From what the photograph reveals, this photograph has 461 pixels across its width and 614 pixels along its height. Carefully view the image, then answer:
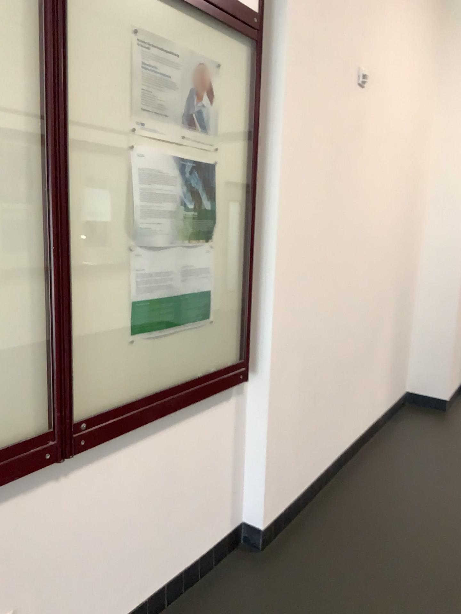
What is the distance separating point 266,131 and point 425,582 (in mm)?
1957

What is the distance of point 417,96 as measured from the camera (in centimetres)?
360

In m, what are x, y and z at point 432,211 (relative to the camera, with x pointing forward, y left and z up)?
(4.01, -1.56, 0.73)

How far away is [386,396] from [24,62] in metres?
3.35

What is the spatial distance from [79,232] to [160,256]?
1.10 ft

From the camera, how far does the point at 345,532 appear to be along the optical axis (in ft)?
8.07

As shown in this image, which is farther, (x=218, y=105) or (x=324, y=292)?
(x=324, y=292)

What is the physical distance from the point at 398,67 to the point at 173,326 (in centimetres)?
239

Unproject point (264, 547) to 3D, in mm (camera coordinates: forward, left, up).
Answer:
(2328, -147, -1090)

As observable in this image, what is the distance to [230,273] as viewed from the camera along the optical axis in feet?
6.66

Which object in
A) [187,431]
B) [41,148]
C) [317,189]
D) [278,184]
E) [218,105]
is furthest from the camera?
[317,189]

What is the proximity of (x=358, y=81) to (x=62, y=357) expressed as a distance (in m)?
2.11

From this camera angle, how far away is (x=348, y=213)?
277 cm

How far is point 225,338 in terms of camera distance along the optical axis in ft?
6.76

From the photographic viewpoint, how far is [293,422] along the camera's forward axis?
2.49 metres

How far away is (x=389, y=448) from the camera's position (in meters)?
3.36

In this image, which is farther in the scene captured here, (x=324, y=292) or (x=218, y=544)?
(x=324, y=292)

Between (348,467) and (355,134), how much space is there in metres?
1.90

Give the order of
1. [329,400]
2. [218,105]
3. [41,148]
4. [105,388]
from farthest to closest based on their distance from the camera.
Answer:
[329,400]
[218,105]
[105,388]
[41,148]

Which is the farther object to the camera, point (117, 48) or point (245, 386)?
point (245, 386)

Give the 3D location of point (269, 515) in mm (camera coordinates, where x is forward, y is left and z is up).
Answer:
(2396, -174, -977)

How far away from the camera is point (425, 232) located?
403 cm

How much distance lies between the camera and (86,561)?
1.61 m
